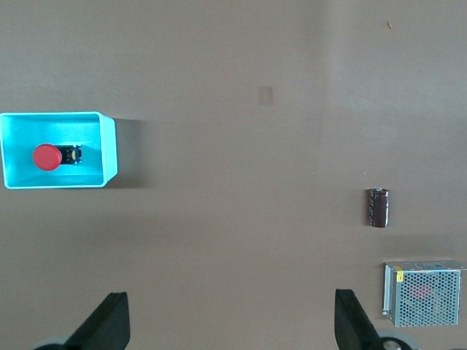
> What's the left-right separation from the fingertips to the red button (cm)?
left: 28.3
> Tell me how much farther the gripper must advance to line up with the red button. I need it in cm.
32.9
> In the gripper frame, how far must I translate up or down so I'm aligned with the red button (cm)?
up: 4.9
